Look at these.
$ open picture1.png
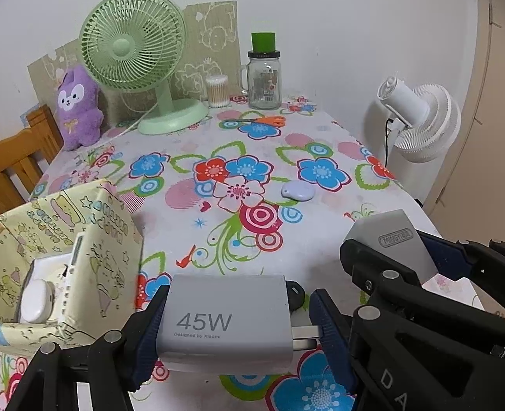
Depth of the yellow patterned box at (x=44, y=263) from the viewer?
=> 22.6 centimetres
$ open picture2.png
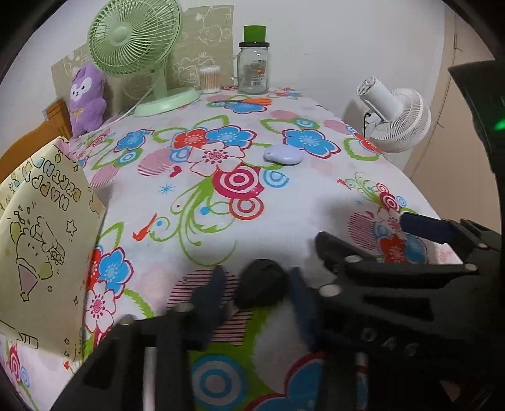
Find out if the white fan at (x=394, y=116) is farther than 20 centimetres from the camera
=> Yes
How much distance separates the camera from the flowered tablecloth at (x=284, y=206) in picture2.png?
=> 16.8 centimetres
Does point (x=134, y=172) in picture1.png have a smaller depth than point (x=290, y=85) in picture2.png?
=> Yes
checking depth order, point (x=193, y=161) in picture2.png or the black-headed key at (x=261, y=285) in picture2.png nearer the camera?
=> The black-headed key at (x=261, y=285) in picture2.png
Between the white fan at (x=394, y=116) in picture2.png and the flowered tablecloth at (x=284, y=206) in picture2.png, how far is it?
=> 63.0 centimetres
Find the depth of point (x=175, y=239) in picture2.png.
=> 14.5 centimetres
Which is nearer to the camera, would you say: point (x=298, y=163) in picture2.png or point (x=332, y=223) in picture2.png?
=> Point (x=332, y=223) in picture2.png
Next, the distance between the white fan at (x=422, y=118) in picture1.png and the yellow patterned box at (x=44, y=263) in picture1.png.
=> 93.0 centimetres
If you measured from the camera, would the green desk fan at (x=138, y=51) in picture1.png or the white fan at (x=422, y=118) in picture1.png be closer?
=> The green desk fan
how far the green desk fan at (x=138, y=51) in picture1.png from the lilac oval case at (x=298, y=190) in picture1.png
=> 35.1 centimetres
